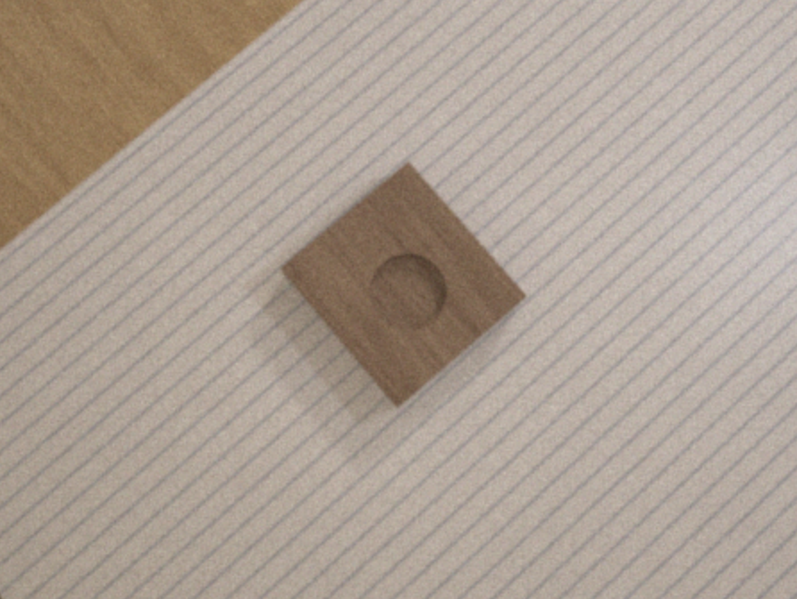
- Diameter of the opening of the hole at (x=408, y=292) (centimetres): 3.8 cm
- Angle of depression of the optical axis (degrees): 84 deg
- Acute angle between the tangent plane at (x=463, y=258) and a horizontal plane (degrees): 0 deg
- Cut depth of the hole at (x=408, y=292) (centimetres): 0.6 cm
